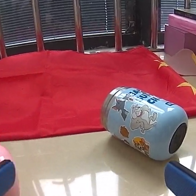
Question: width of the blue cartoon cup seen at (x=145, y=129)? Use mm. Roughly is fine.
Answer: Probably around 77 mm.

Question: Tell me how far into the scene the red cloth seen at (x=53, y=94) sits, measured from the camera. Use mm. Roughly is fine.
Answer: 485 mm or so.

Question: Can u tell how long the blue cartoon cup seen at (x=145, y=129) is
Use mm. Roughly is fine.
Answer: Maybe 127 mm.

